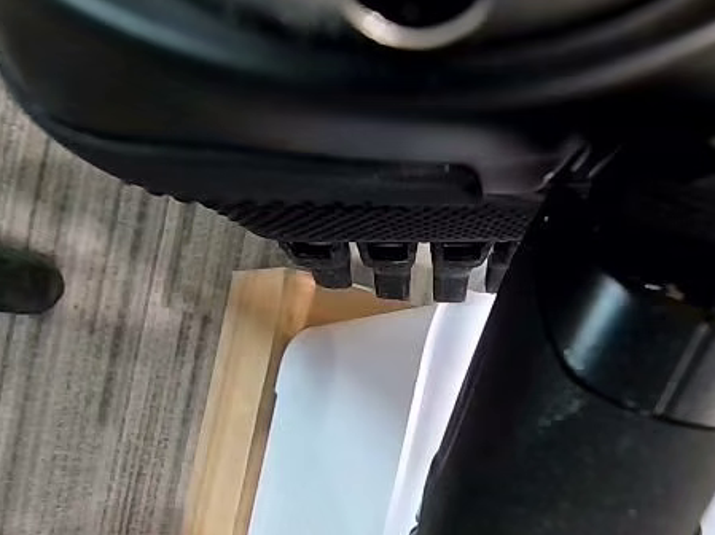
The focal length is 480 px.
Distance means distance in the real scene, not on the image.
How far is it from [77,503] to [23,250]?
0.898 feet

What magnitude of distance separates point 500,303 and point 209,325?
56.8 centimetres

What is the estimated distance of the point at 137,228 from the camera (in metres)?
0.58

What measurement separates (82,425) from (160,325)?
131mm

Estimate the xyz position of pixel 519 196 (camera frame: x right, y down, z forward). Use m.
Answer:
(0.024, -0.010, 0.070)

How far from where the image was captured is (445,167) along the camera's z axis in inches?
2.54

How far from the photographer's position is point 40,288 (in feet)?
1.77

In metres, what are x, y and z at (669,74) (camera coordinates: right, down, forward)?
(0.032, -0.020, 0.047)

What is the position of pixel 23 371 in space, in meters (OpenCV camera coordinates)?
(-0.336, 0.109, 0.541)

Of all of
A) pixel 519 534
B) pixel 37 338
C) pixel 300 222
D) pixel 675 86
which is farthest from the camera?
pixel 37 338

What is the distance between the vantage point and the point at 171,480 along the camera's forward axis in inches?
23.04

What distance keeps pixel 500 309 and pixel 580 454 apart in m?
0.03

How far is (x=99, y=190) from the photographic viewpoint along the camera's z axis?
1.863ft

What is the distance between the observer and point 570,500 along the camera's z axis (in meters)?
0.07

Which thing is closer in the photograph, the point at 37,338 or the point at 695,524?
the point at 695,524

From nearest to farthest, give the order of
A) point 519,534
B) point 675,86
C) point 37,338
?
point 675,86 < point 519,534 < point 37,338

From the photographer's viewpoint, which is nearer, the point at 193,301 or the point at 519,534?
the point at 519,534

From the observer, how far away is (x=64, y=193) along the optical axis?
55.8cm

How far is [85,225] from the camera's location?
0.56 metres

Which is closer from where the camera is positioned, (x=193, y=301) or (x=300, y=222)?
(x=300, y=222)

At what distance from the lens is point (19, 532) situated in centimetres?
53.5

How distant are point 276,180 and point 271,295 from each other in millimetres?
483

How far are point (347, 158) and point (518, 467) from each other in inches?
2.15
